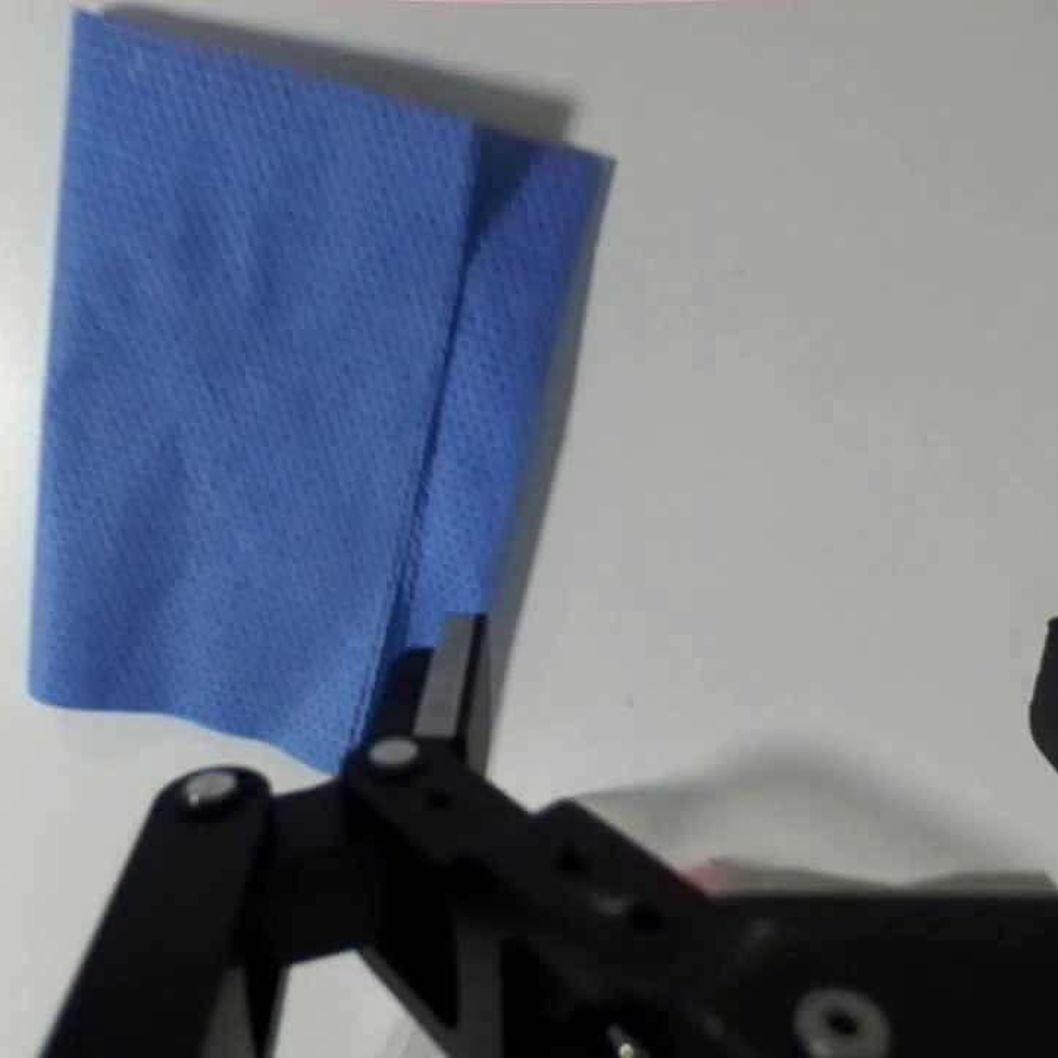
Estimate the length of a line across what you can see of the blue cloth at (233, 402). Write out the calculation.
True size: about 13.1 cm
Edge pixels: (51, 353), (517, 480)
Apparent size = sqrt((517 - 51)^2 + (480 - 353)^2) = 483 px
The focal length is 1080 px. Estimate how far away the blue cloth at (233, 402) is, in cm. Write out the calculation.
Depth = focal length * true size / apparent size = 1080 * 13.1 / 483 = 29.3 cm
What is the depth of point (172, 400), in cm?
29.3
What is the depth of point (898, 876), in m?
0.327
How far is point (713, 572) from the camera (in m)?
0.300
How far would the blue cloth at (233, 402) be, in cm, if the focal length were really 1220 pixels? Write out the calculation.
Depth = focal length * true size / apparent size = 1220 * 13.1 / 483 = 33.1 cm
